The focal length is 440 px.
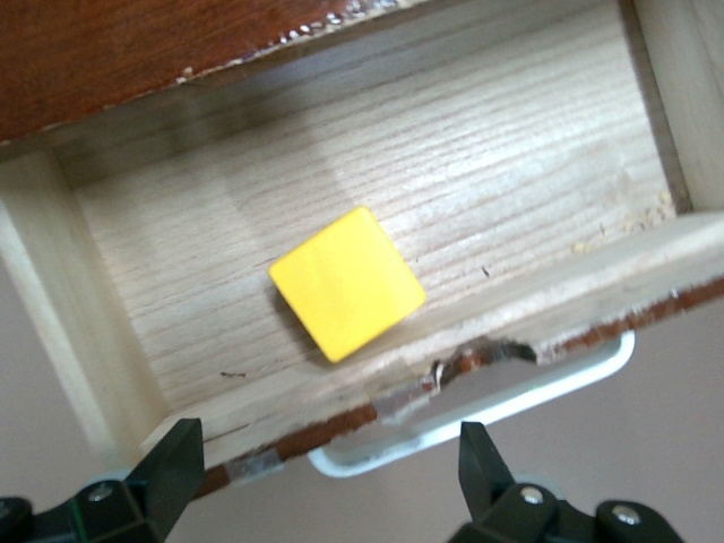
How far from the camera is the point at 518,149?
0.759ft

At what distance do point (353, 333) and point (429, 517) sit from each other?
25.3 cm

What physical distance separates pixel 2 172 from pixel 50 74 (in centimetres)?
6.9

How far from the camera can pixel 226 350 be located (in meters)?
0.234

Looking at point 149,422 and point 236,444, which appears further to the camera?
point 149,422

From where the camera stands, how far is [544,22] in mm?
225

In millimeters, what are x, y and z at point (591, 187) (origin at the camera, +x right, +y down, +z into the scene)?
(122, -46, 235)

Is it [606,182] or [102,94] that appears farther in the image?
[606,182]

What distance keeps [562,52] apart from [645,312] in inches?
5.68

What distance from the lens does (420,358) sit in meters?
0.198

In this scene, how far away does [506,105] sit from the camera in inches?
9.01

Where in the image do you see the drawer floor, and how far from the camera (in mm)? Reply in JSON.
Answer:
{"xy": [532, 158], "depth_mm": 232}

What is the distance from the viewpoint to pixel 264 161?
0.227 metres

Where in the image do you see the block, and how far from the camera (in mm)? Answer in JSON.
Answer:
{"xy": [347, 284], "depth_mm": 183}

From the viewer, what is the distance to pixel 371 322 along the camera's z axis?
0.185 meters

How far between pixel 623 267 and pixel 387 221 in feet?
0.377

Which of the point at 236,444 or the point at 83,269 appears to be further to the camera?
the point at 83,269

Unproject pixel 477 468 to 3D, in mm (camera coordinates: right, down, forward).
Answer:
(32, 55, 123)

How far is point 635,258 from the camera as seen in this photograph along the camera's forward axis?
203 mm

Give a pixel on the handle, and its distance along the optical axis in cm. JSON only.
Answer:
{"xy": [509, 390], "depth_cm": 21.6}
